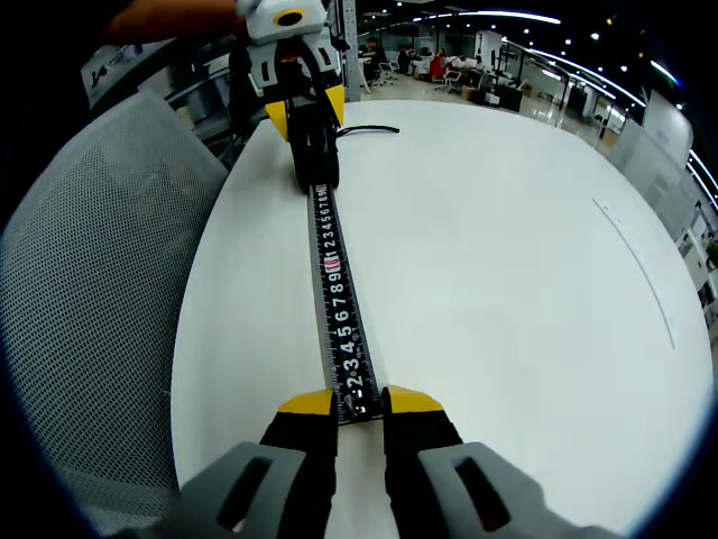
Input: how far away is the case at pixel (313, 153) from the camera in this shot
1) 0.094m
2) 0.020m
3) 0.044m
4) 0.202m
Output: 4) 0.202m
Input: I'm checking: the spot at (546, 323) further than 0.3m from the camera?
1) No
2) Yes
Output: 1) No
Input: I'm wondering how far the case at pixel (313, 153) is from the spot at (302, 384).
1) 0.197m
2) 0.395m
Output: 1) 0.197m
